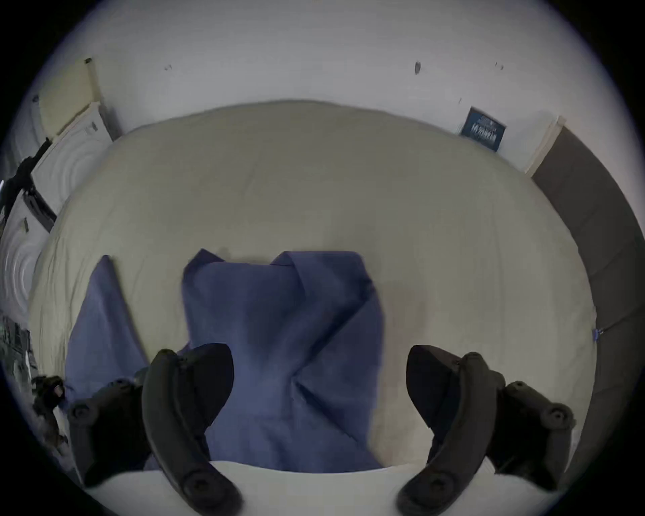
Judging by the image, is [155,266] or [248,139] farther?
[248,139]

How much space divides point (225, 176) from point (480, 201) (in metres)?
0.440

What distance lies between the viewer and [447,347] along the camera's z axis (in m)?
0.146

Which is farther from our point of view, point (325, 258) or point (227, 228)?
point (227, 228)

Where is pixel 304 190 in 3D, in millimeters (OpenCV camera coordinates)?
(-24, -90, 242)

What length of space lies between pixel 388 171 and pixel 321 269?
0.715ft

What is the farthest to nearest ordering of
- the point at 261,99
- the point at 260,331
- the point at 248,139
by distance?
the point at 261,99, the point at 248,139, the point at 260,331

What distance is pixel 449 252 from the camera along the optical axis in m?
0.200

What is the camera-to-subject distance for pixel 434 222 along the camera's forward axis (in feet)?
0.733

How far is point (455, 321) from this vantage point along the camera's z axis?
0.159 metres

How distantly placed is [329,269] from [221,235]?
0.444 feet

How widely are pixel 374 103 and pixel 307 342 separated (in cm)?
71.9

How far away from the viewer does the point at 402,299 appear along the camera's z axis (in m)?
0.172

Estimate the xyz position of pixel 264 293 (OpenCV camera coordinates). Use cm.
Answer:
(-4.7, 2.9, 14.9)

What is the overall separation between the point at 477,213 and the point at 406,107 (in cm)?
50.3

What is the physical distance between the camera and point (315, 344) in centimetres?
13.5

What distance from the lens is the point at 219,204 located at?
0.229 metres

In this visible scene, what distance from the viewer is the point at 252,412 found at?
0.112 m

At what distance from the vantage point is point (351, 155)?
297mm

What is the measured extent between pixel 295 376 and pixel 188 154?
45.8 cm

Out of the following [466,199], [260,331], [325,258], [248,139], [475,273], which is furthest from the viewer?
[248,139]

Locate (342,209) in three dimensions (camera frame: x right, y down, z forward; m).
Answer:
(0.025, -0.060, 0.227)
